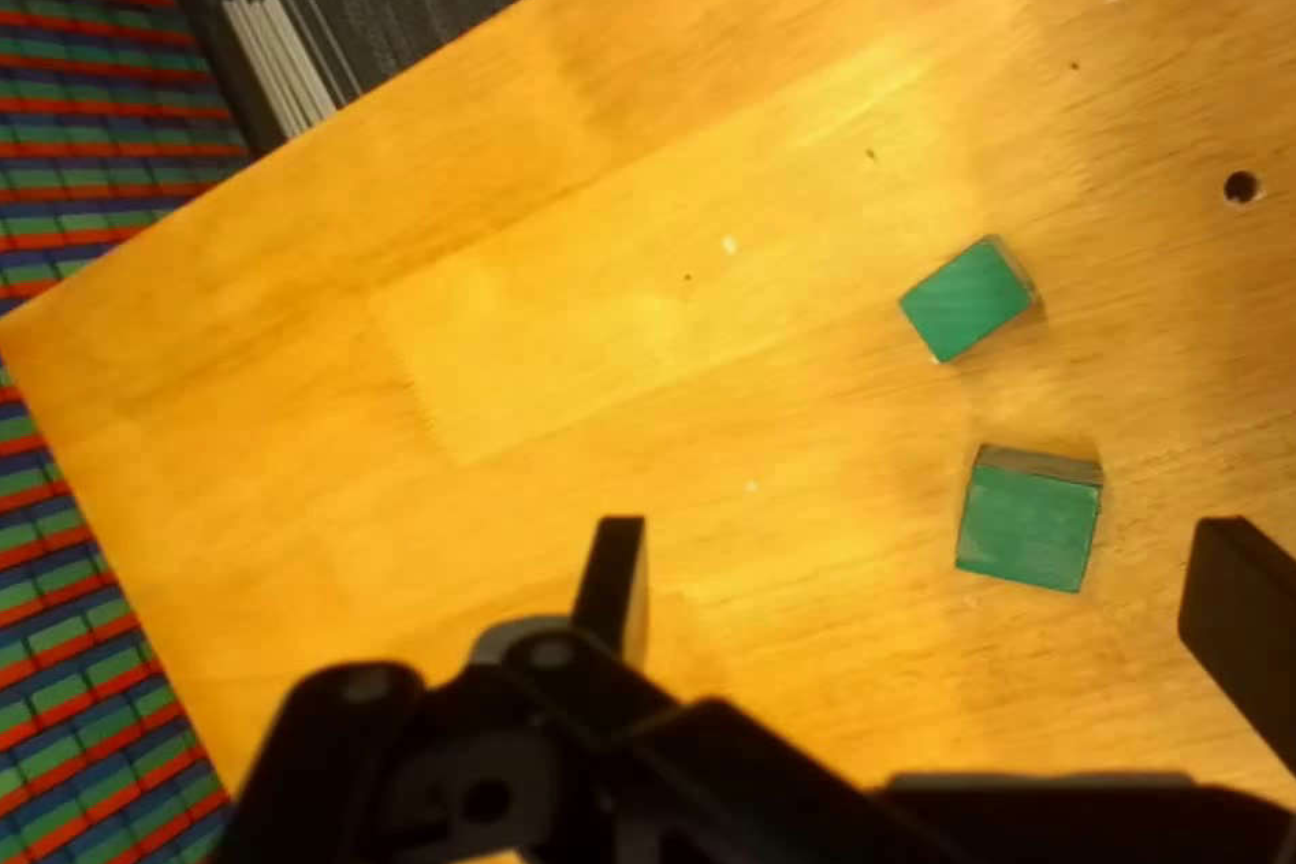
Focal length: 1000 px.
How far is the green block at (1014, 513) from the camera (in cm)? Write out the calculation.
True size ≈ 3.9 cm
Endpoints: (966, 503), (1093, 530)
Apparent size = √((1093 − 966)² + (530 − 503)²) = 130 px
Distance from the camera = focal length × true size ÷ apparent size = 1000 × 3.9 ÷ 130 = 30.0 cm
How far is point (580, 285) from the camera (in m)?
0.38
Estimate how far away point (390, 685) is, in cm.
10.6
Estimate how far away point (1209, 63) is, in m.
0.29
